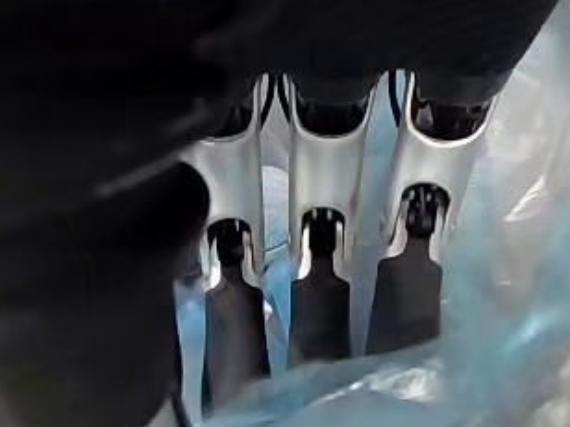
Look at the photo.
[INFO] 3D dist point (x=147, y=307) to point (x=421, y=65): 0.05 meters.
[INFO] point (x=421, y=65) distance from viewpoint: 0.08 meters.
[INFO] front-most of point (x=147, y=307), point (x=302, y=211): Point (x=147, y=307).
